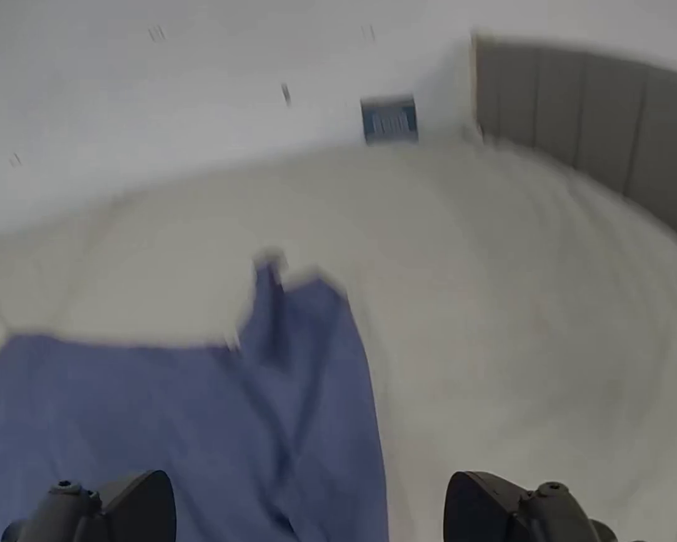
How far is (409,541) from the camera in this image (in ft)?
0.661

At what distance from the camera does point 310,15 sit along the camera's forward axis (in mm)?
888

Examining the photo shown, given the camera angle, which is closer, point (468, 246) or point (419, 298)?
point (419, 298)

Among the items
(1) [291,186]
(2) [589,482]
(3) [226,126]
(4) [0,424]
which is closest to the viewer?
(2) [589,482]

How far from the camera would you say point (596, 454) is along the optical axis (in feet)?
0.740

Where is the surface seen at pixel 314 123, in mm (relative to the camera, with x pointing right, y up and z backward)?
(-67, 467, -1067)

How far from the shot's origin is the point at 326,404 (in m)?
0.285

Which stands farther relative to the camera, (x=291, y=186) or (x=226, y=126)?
(x=226, y=126)

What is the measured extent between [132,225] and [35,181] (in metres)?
0.667

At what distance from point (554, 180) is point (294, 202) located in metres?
0.520

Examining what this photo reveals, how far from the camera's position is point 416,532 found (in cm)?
20.6

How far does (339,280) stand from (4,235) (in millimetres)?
1409

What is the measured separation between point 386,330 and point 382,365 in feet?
0.157

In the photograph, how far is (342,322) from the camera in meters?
0.364

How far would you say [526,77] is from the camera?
723mm

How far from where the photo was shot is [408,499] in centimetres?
22.8

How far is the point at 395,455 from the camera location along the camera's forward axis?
0.260 metres

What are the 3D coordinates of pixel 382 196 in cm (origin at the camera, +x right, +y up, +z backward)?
(8.3, 13.9, -65.5)

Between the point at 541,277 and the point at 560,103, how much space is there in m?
0.488

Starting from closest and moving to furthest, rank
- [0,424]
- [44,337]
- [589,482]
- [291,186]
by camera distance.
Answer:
1. [589,482]
2. [0,424]
3. [44,337]
4. [291,186]

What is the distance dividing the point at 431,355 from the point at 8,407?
52.8 cm

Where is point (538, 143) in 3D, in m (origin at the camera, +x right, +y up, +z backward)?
(0.475, 0.314, -0.739)

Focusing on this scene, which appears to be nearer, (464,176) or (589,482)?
(589,482)
